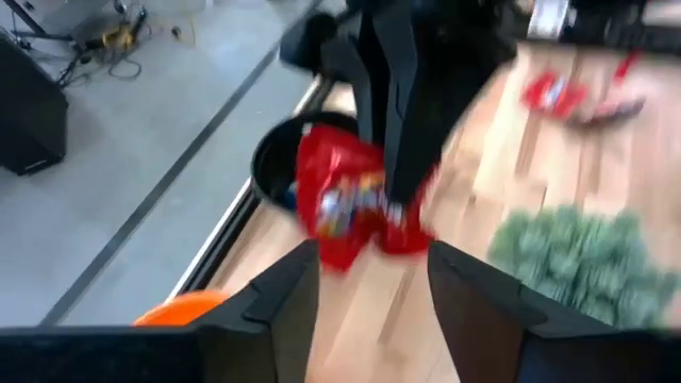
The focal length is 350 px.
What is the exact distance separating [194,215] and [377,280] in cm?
135.2

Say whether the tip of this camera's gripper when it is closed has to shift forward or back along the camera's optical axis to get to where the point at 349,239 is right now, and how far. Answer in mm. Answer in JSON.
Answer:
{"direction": "forward", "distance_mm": 36}

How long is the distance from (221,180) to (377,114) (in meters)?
1.597

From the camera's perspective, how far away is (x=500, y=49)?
138 mm

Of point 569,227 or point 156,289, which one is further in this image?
point 156,289

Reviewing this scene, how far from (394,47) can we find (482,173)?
0.372 meters

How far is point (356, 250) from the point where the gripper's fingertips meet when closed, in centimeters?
4.0

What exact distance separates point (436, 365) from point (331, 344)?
0.115m

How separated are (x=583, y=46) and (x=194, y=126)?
1797mm

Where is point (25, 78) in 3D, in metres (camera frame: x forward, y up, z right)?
(1.862, 0.636, -1.737)

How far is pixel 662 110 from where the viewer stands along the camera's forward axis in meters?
0.475

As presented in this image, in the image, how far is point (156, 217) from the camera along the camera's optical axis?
1591 mm

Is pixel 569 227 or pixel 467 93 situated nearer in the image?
pixel 467 93

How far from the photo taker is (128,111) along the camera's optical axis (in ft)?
6.714

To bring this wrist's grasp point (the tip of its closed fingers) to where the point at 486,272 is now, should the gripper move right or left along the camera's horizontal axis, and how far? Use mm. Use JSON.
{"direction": "right", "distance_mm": 24}

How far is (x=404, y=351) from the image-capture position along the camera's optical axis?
37.0cm

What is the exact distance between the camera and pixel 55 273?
152.2 centimetres

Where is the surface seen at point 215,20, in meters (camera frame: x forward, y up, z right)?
(2.415, 1.229, -0.904)

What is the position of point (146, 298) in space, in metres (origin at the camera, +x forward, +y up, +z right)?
(1.379, -0.418, -0.796)

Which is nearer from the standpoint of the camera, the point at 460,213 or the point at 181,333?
the point at 181,333

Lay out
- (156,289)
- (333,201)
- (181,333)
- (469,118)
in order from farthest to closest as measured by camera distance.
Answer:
(156,289) → (469,118) → (333,201) → (181,333)

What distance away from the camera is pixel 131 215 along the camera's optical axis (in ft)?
5.332

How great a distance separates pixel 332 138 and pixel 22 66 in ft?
8.452

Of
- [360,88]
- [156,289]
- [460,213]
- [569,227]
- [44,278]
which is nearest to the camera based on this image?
[360,88]

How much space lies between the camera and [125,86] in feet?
7.149

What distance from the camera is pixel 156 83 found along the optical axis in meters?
2.142

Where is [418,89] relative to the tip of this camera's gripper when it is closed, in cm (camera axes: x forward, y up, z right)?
(2.8, 6.1, 2.0)
